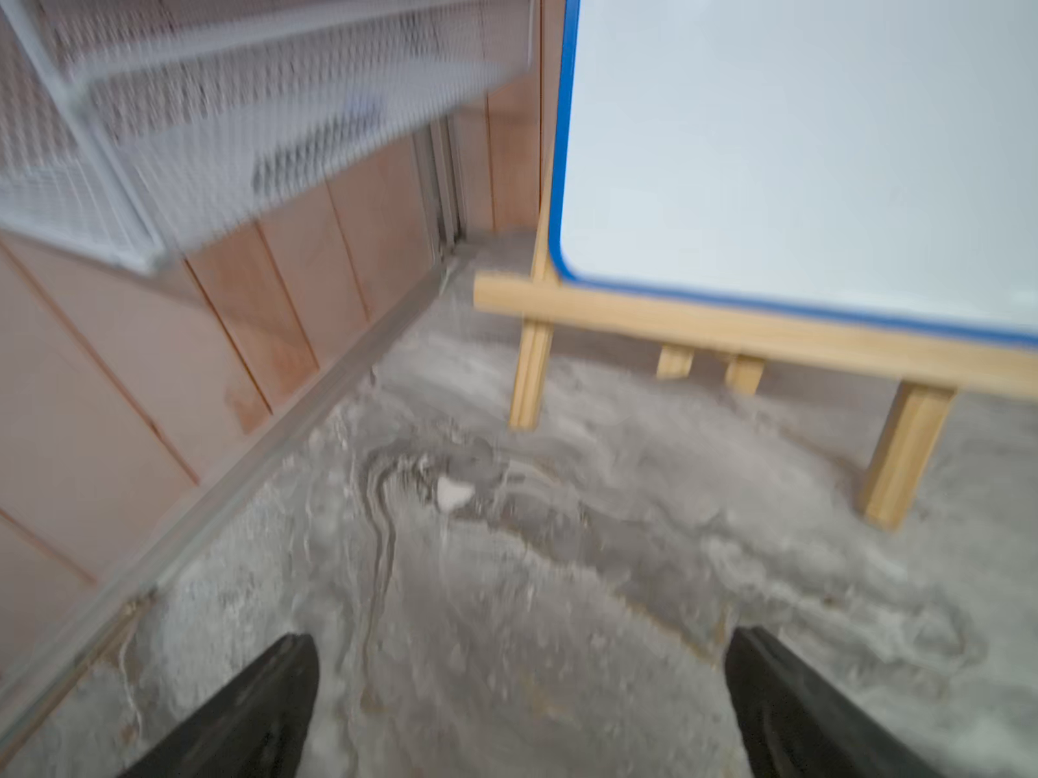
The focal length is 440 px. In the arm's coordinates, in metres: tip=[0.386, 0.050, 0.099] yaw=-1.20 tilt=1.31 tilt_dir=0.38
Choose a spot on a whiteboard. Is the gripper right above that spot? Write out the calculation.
Whiteboard: at (854, 147)
Going straight down, the gripper lands at: (532, 746)
Gap right in the picture ≈ 0.118 m
Gap up in the picture ≈ 0.130 m
Picture right, in the arm's axes = (cos(yaw), sin(yaw)) = (cos(-1.20), sin(-1.20)) = (0.362, -0.932)
Picture up, in the arm's axes = (-sin(yaw), cos(yaw)) = (0.932, 0.362)
Move = gap right × picture right + gap up × picture up = 0.118 × (0.362, -0.932) + 0.130 × (0.932, 0.362) = (0.164, -0.063) m
New position = tip + move = (0.386, 0.050) + (0.164, -0.063) = (0.550, -0.013) m
Length of the move = √(0.164² + (-0.063)²) = 0.176 m
Lined up (within 0.02 m)? 0.176 ≥ 0.02, so no
